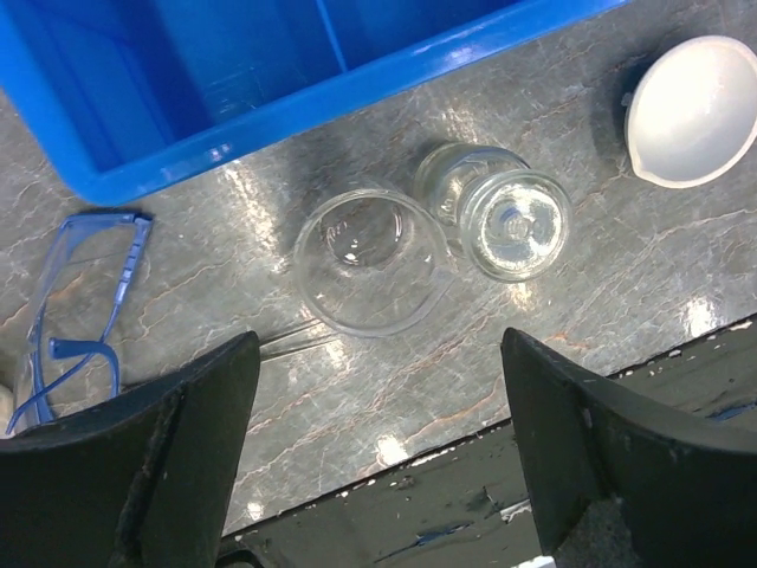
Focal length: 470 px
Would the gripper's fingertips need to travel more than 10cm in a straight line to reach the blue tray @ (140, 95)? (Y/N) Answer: Y
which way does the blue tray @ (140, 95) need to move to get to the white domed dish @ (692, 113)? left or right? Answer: right
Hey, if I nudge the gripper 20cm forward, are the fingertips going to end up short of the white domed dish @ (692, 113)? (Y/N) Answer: N
